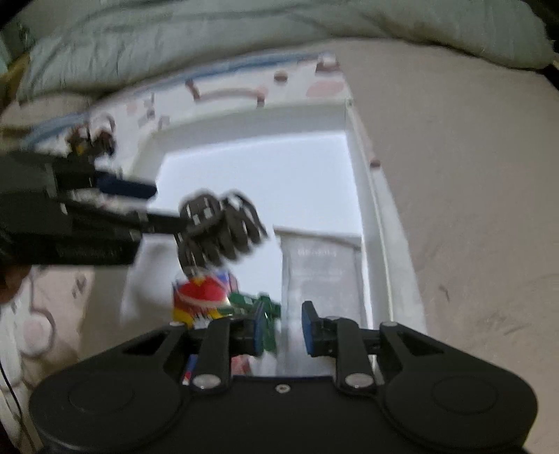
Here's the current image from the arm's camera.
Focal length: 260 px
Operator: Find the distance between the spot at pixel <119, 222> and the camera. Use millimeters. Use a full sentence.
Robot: Measured from the camera, the spot at pixel <119, 222> is 124mm away.
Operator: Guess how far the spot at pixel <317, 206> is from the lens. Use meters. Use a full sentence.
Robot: From the lens, the spot at pixel <317, 206> is about 0.269m away.
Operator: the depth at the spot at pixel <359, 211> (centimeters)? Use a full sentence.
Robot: The range from the camera to the spot at pixel <359, 211> is 26.0cm.
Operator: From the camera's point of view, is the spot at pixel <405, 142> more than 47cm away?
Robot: No
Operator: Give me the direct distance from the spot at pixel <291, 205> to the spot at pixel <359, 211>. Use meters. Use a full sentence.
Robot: As the crow flies, the spot at pixel <291, 205> to the spot at pixel <359, 211> is 0.071m.
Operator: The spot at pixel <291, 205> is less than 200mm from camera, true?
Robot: No
